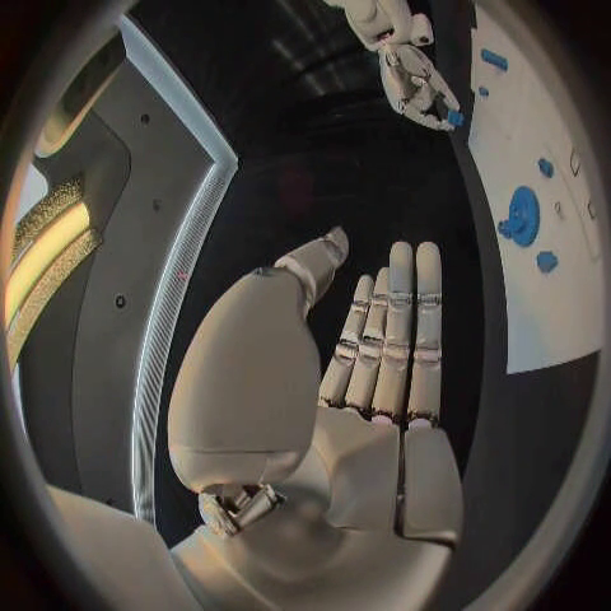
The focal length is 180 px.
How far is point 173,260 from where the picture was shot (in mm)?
1071

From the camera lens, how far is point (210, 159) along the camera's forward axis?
1262 mm

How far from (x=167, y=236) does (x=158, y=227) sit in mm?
94

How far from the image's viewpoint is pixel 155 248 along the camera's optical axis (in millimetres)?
963

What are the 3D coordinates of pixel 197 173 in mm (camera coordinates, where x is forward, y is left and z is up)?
(1182, 983, 939)

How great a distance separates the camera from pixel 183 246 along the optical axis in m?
1.126

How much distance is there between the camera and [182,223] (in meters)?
1.119

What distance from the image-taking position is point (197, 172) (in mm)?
1183

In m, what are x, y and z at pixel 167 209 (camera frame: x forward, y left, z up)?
(1.008, 1.107, 0.604)

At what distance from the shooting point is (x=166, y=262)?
1.035 metres

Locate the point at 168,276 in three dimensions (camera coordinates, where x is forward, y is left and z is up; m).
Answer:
(1.048, 1.055, 0.173)

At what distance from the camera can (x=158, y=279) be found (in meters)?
0.994

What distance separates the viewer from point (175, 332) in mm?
1080
